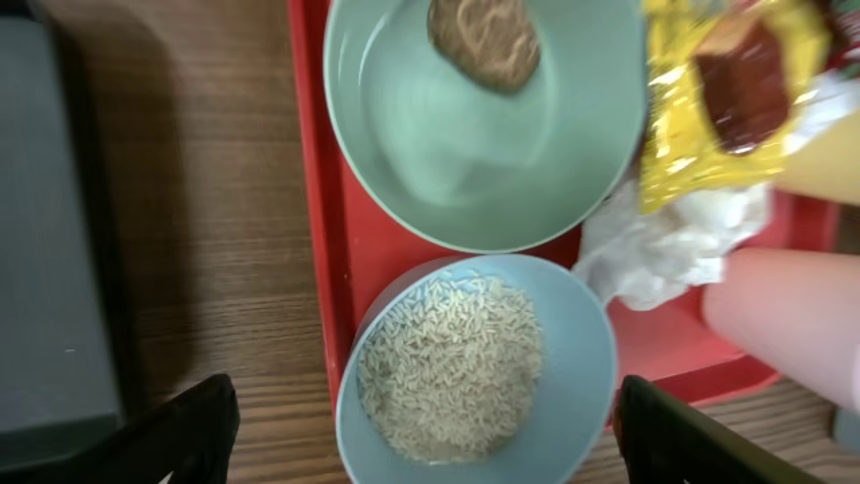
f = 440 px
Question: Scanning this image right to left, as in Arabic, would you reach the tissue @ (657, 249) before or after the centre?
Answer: before

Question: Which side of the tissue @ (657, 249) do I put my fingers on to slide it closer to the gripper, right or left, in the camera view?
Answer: right

